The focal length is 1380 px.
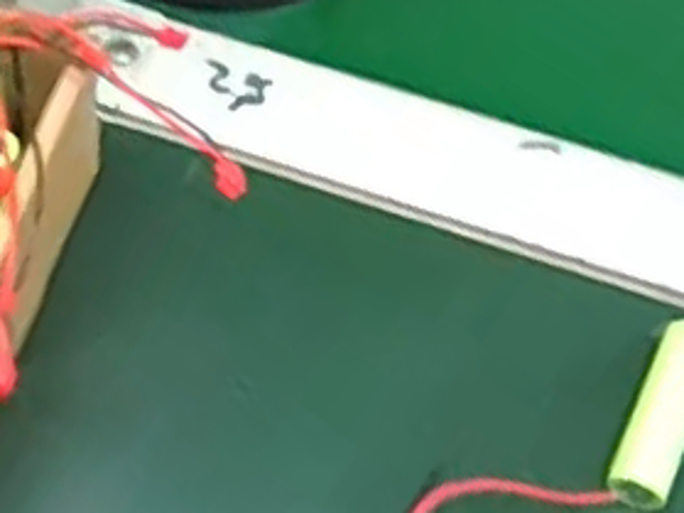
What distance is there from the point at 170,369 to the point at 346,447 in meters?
0.051

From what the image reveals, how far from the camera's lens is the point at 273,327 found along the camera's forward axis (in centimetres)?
37.5

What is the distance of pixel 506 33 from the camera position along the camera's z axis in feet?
1.731

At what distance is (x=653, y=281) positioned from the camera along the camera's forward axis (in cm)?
39.1

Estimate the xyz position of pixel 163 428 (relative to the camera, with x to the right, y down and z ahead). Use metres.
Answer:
(-0.047, 0.044, 0.355)

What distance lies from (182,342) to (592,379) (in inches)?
4.23

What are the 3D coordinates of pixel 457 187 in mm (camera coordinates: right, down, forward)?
(33, -20, 405)

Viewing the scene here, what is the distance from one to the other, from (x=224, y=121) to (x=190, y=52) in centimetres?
2.6

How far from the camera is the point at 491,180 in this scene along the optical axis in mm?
406

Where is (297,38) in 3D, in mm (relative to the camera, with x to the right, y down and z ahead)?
(-17, -81, 512)

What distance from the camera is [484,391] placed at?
1.207 feet

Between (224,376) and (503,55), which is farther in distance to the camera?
(503,55)

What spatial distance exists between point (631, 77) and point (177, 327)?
0.779 ft

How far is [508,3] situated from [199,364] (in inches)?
8.92

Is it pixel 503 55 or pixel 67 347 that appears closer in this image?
pixel 67 347

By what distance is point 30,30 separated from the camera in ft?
1.120

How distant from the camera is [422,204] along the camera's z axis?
0.399m

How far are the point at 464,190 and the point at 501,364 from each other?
0.058 m

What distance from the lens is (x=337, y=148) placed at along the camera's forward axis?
410mm

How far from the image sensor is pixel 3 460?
0.341 meters
